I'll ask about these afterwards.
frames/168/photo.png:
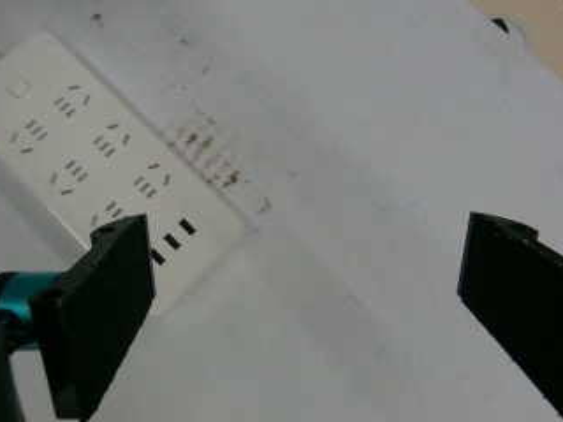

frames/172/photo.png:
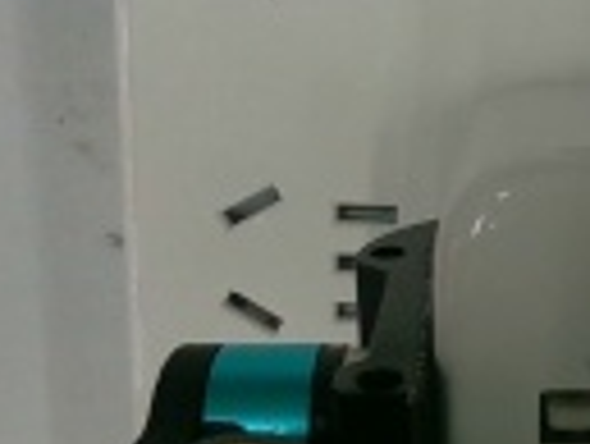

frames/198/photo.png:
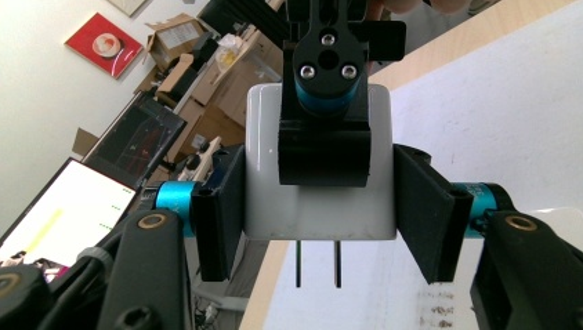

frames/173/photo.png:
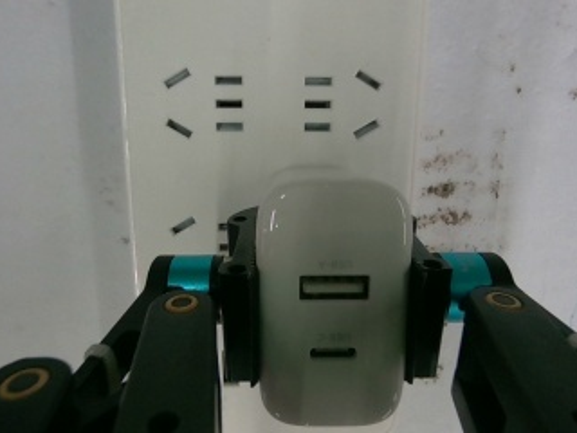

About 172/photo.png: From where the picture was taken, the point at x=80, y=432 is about 16.8 centimeters away.
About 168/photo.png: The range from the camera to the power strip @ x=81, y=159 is 25.7 centimeters.
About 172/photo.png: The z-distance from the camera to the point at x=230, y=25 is 12.2 centimeters.
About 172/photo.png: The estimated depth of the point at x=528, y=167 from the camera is 7.6 centimeters.
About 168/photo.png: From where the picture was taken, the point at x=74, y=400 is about 6.4 centimeters away.
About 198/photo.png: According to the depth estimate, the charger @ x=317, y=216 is 8.8 centimeters from the camera.
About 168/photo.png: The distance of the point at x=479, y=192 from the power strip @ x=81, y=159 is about 29.7 centimeters.
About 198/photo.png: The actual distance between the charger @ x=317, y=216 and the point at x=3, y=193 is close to 417.9 centimeters.
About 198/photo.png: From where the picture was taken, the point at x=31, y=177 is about 316.7 centimeters away.
